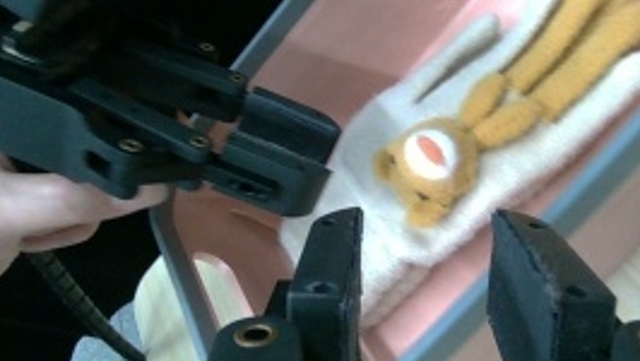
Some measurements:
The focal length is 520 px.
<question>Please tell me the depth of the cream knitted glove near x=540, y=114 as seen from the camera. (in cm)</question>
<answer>The cream knitted glove near x=540, y=114 sits about 21.1 cm away.</answer>
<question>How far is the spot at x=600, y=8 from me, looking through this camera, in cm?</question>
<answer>Approximately 22.9 cm.</answer>
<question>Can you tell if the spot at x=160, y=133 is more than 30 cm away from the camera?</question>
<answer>No</answer>
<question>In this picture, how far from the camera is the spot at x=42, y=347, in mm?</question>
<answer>Estimated at 1306 mm.</answer>
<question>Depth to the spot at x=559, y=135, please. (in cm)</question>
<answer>20.8 cm, roughly.</answer>
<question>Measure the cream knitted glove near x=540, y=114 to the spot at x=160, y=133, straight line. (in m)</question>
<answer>Straight line: 0.148 m.</answer>
